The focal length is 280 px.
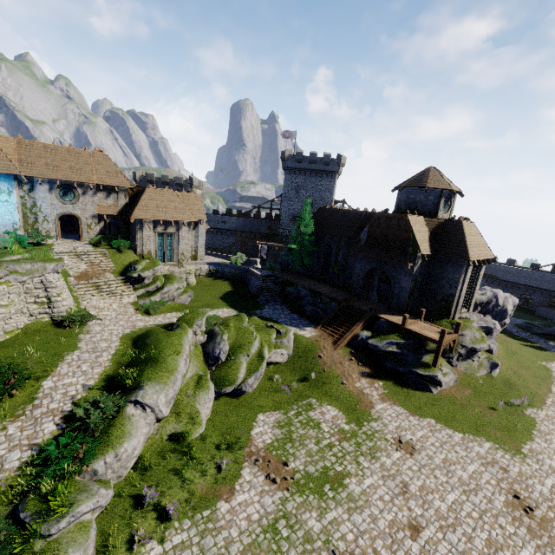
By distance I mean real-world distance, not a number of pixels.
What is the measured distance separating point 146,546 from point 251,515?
3952mm

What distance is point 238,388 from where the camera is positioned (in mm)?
18500

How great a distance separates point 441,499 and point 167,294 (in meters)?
23.7

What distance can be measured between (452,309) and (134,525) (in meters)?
26.8

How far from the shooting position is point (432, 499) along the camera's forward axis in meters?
13.1

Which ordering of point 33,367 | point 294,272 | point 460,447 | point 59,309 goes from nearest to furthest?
point 33,367 → point 460,447 → point 59,309 → point 294,272

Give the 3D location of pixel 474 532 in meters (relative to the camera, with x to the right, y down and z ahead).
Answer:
(8.45, 10.94, 11.89)

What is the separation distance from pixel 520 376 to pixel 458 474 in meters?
16.0

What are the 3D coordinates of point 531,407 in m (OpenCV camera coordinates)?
(19.17, 9.80, 20.97)

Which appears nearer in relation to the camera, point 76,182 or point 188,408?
point 188,408

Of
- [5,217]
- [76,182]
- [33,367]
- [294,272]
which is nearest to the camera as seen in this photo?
[33,367]

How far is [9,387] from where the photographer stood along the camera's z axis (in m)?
12.9

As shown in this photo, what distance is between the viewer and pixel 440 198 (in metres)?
26.5

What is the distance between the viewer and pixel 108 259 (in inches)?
1067

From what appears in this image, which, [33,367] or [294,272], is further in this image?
[294,272]

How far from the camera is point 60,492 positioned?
927 cm

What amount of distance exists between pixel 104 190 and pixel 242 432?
2790cm

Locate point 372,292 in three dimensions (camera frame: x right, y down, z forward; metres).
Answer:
(10.82, 1.73, 31.62)

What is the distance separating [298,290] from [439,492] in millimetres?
20294

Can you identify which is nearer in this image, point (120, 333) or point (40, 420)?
point (40, 420)

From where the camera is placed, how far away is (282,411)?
17.8 meters

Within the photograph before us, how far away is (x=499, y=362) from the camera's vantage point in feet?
78.7

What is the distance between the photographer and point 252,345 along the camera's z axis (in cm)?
2064
